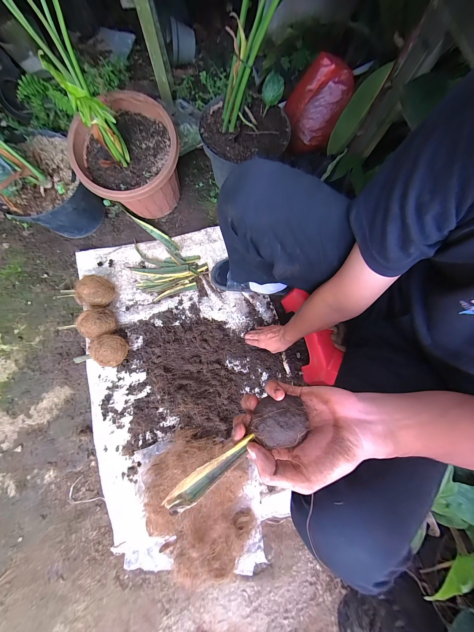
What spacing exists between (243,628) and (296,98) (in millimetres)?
1590

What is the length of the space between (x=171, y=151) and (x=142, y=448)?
2.822ft

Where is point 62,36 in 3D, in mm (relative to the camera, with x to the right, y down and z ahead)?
(-320, -513, 407)

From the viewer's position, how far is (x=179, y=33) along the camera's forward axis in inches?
35.24

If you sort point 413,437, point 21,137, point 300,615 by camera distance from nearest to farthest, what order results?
1. point 413,437
2. point 300,615
3. point 21,137

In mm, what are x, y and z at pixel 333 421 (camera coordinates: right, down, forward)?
(88, 96, 203)

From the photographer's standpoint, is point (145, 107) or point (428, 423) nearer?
point (428, 423)

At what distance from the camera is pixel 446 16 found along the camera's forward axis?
16.94 inches

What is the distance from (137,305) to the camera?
2.456 ft

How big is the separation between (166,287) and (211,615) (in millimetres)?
917

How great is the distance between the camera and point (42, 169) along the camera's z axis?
63.4 cm

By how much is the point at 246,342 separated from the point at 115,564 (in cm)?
70.2

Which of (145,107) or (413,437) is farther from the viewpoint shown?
(145,107)

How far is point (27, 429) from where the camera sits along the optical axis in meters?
0.667

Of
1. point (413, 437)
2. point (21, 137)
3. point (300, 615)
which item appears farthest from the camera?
point (21, 137)

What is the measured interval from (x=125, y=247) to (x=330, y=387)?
2.660 ft

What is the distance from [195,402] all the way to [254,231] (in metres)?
0.547

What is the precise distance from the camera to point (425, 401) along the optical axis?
245mm

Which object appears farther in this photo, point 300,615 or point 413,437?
point 300,615

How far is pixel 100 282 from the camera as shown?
0.693 meters

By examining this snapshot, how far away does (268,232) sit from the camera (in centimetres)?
28.7

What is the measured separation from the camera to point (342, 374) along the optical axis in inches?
15.86

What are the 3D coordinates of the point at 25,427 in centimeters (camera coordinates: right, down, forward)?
(-63.6, 33.6, 66.9)
